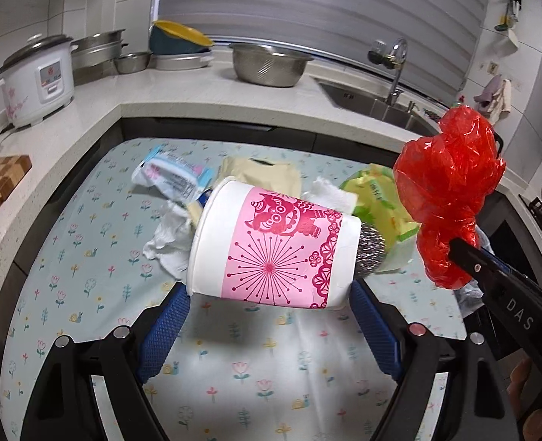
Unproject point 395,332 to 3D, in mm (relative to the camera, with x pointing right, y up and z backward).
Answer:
(47, -42, -72)

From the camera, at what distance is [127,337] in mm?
68

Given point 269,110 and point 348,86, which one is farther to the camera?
point 348,86

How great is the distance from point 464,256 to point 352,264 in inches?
3.63

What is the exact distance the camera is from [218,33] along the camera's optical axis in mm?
768

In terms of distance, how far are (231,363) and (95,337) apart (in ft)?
0.518

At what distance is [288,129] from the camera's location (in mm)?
526

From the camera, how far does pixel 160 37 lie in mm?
557

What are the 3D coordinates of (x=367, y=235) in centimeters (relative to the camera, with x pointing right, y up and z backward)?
(12.7, -2.0, -29.2)

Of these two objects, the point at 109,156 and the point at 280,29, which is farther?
the point at 280,29

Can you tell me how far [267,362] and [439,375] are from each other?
23.9cm

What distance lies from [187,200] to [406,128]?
1.064 m

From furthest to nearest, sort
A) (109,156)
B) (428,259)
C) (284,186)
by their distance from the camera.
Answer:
(109,156) → (284,186) → (428,259)

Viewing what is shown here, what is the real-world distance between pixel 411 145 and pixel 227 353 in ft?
0.817

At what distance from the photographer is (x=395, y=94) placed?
33.23 inches

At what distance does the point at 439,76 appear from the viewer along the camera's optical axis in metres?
0.869

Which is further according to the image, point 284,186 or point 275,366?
point 284,186

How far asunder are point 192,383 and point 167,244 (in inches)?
6.46

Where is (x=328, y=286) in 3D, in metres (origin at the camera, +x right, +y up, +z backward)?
(0.030, -0.035, -0.118)

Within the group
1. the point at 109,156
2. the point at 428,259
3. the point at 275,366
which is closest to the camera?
the point at 428,259

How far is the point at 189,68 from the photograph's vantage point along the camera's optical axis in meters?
0.682

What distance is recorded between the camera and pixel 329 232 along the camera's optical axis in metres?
0.123

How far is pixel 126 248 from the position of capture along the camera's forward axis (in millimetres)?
271
